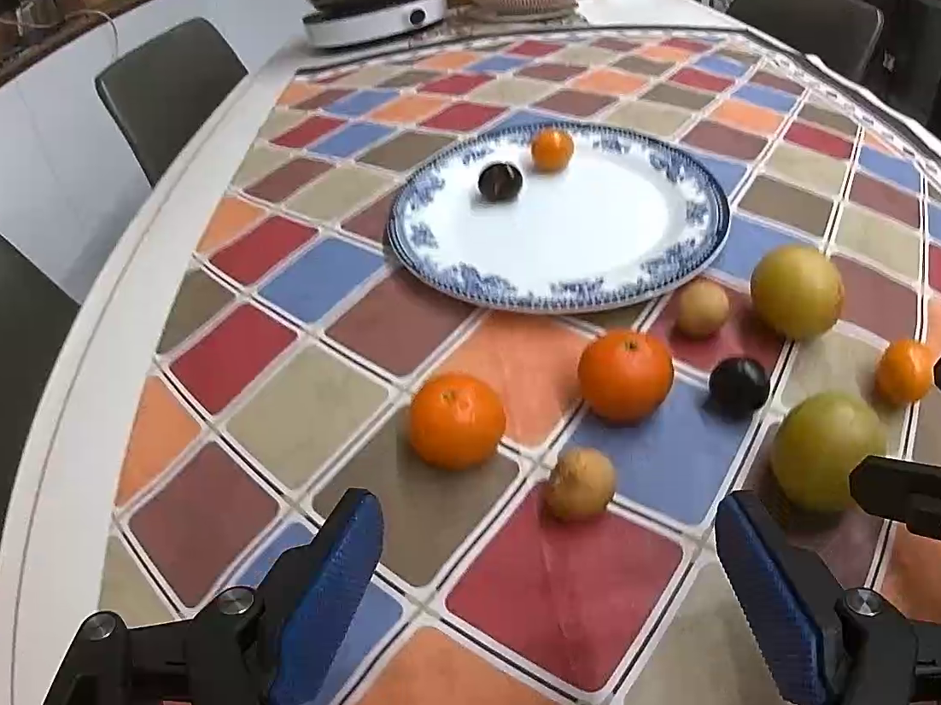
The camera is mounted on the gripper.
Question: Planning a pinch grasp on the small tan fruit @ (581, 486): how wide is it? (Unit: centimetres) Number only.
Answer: 2.4

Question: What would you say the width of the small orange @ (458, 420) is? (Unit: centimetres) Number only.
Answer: 3.7

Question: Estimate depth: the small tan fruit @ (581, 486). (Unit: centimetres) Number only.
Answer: 18.6

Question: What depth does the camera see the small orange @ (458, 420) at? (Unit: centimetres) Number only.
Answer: 19.6

